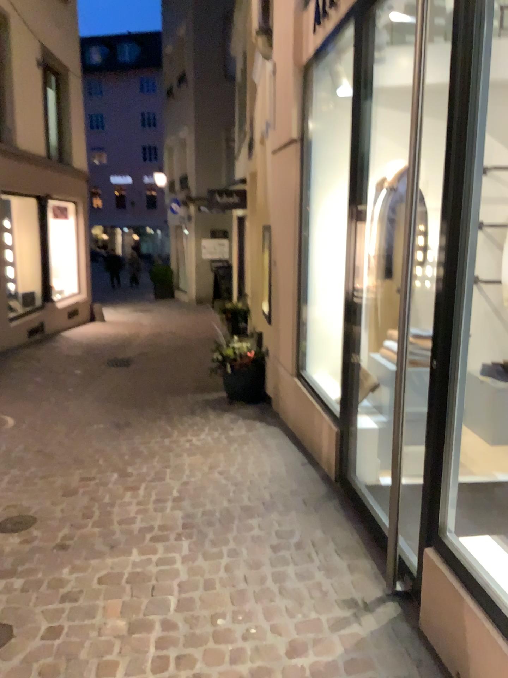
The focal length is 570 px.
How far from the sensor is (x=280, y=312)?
13.9 ft

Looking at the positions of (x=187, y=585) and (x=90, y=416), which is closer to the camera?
(x=187, y=585)

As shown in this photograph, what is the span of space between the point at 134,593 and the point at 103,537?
1.69 ft

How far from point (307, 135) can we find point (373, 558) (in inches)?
118

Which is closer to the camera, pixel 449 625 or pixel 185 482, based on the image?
pixel 449 625

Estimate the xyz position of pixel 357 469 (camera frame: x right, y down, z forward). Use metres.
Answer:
(0.60, 0.79, 3.28)

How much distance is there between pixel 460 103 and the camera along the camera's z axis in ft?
5.61

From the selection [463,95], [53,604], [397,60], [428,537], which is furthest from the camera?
[397,60]

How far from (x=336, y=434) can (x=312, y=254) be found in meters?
1.60

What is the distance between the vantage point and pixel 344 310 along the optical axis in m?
3.14

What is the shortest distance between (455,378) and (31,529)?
7.30ft

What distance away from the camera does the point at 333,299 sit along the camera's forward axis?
165 inches

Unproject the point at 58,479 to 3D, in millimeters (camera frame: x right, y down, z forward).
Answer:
(-1206, 915, 3514)

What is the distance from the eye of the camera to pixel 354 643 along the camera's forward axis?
1.94m

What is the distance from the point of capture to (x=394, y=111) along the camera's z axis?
153 inches

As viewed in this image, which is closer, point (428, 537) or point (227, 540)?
point (428, 537)

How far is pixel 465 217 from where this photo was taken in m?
1.76

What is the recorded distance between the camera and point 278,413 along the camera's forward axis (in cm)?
451

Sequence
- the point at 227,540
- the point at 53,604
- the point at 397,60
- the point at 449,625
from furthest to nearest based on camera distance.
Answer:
the point at 397,60 > the point at 227,540 > the point at 53,604 > the point at 449,625

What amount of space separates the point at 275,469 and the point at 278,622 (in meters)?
1.51

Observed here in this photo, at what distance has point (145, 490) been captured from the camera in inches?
130

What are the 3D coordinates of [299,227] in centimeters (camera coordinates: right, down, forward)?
(35, -78, 429)

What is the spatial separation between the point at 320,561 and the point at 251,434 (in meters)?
1.83
